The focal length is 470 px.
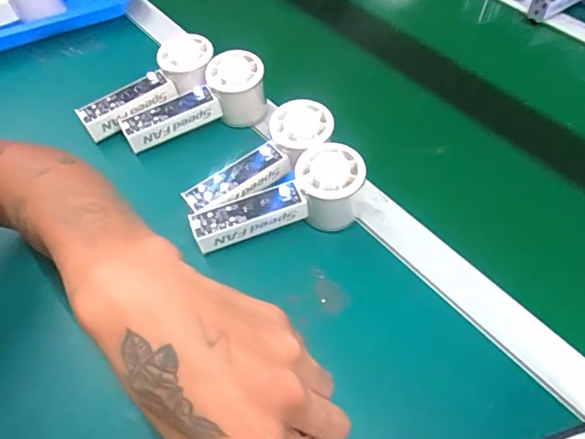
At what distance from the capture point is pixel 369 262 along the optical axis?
40.1cm

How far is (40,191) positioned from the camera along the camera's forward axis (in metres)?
0.298

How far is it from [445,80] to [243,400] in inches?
22.07

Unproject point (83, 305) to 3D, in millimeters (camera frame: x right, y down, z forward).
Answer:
(-95, 39, 212)

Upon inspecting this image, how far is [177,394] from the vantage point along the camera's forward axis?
20.6 cm

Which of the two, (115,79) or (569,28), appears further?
(569,28)

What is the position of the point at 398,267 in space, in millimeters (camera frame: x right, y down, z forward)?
(91, 41, 401)

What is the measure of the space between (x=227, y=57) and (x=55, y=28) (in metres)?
0.280

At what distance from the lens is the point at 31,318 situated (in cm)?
36.9

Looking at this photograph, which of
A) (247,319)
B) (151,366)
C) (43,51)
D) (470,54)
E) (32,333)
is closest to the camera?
(151,366)

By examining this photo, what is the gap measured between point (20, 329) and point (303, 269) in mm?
228

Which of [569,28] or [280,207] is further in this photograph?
[569,28]

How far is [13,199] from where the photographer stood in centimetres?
31.5

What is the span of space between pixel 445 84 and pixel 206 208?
1.377 ft

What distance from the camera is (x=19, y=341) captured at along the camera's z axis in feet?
1.183

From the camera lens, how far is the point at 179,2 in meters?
0.879

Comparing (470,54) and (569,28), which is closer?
(569,28)

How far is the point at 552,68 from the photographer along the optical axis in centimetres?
71.6

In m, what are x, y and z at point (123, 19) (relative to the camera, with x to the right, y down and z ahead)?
(-0.226, -0.268, 0.612)

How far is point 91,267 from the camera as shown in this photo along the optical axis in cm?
21.9

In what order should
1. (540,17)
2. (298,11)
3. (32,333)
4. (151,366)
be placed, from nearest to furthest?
(151,366)
(32,333)
(540,17)
(298,11)

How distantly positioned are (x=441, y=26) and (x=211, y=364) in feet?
2.490
